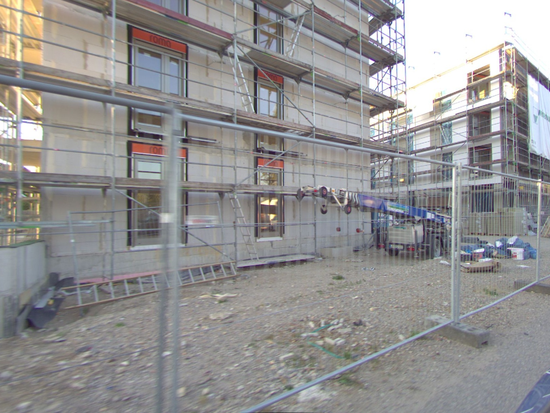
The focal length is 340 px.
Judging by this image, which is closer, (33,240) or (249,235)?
(33,240)

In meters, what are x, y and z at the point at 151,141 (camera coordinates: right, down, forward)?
(-3.28, -1.65, 9.09)

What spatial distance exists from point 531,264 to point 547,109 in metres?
26.9

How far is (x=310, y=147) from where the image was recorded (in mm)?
12775

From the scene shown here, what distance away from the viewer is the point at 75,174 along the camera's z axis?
314 inches

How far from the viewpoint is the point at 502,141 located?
963 inches

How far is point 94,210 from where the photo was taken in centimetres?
706

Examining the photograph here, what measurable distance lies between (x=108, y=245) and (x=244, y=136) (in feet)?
16.6

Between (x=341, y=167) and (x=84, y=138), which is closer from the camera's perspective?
(x=84, y=138)

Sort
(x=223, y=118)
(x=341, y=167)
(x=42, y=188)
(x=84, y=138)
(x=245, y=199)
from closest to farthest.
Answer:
(x=223, y=118) < (x=42, y=188) < (x=84, y=138) < (x=245, y=199) < (x=341, y=167)

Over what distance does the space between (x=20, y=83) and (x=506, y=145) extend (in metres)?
33.2

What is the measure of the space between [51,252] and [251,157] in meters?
5.97

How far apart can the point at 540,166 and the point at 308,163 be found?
25.5 m

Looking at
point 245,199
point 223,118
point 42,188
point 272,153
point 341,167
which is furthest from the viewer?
point 341,167

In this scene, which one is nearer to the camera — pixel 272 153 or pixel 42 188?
pixel 42 188

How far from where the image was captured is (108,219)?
819cm

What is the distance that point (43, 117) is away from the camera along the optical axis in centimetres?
760

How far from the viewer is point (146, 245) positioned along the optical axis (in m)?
8.93

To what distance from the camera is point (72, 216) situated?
7.96 meters

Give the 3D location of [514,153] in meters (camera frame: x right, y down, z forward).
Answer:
(19.38, -4.12, 27.07)

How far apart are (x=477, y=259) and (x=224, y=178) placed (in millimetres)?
7674

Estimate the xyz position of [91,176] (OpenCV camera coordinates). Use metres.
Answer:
(-3.81, -0.61, 7.17)

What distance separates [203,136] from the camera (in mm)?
9924
